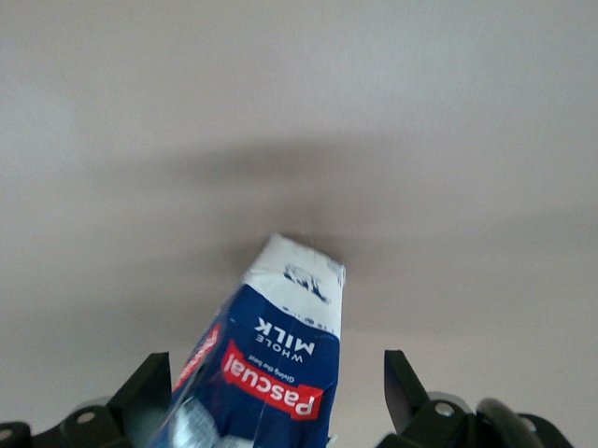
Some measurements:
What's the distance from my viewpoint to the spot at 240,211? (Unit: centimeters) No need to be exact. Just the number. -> 31
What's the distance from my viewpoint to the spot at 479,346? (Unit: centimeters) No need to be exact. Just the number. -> 34
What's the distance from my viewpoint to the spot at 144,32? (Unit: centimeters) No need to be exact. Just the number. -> 28
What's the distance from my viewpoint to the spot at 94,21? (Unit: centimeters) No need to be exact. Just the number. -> 28
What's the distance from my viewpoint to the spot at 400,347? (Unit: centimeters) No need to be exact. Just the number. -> 34
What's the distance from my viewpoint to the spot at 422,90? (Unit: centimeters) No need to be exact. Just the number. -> 28
